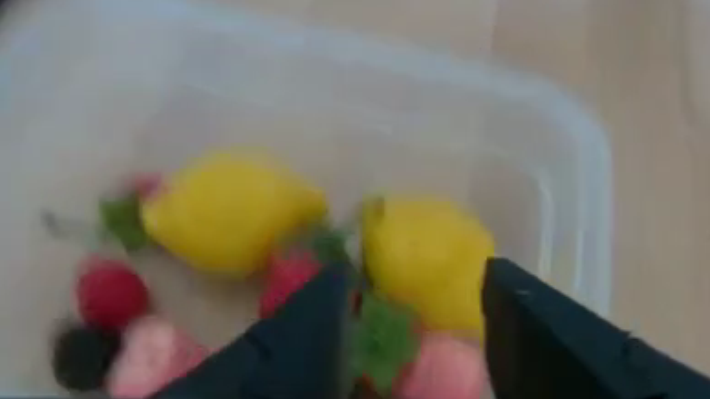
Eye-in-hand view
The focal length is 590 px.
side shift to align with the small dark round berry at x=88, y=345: left 10 cm
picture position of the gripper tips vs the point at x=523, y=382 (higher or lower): higher
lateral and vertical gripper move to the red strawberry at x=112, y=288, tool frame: left 10 cm, down 5 cm
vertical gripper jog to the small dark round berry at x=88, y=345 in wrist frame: down 6 cm
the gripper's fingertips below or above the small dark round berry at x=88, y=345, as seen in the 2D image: above
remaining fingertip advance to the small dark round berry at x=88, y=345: 7 cm
